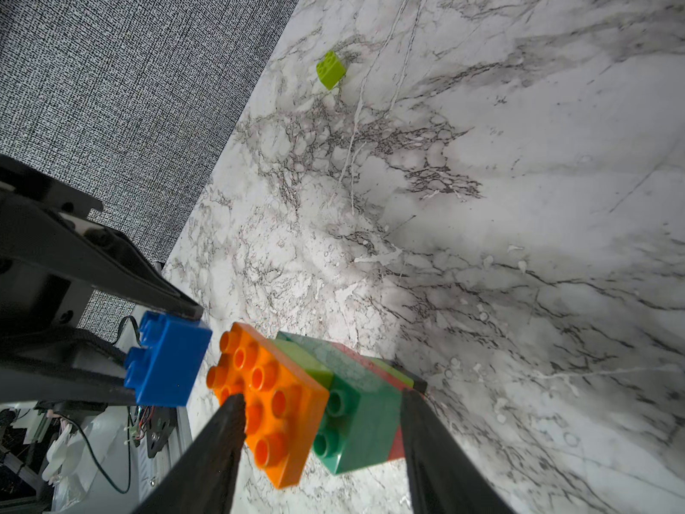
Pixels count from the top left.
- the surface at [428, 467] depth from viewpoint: 78 mm
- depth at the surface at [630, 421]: 141 mm
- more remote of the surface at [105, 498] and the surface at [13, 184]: the surface at [105, 498]
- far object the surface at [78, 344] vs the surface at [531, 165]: the surface at [531, 165]
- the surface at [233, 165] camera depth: 549 mm
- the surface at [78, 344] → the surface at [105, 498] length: 559 mm
